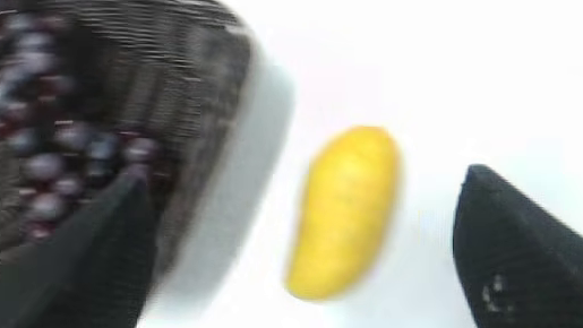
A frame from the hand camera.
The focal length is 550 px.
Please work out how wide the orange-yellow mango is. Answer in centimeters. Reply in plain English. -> 6.0 cm
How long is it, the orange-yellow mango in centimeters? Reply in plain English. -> Best guess, 11.2 cm.
